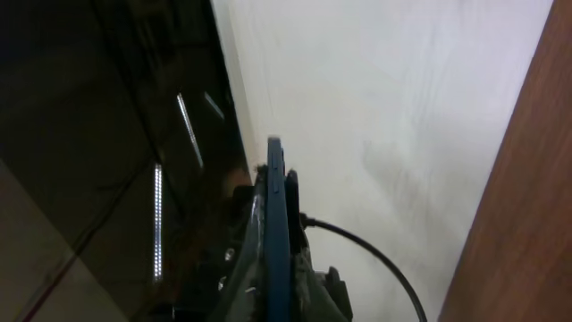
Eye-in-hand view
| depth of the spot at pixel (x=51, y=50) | 1209 mm. |
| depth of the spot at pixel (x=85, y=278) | 1680 mm. |
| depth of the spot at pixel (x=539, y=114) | 357 mm. |
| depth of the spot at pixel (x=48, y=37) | 1185 mm. |
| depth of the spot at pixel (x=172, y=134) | 1720 mm. |
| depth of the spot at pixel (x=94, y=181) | 1557 mm. |
